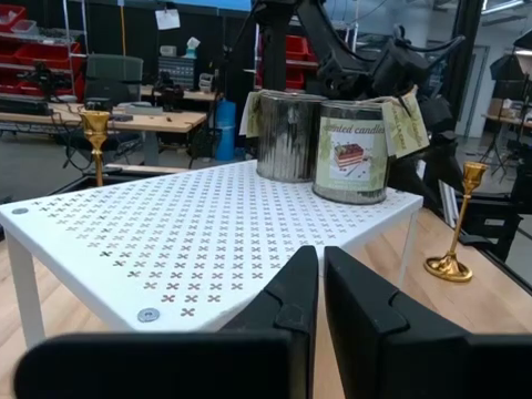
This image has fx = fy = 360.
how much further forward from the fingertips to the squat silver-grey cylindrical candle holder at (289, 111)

~11.0 inches

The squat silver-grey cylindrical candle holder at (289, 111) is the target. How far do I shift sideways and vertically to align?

left by 0.4 inches and up by 0.7 inches

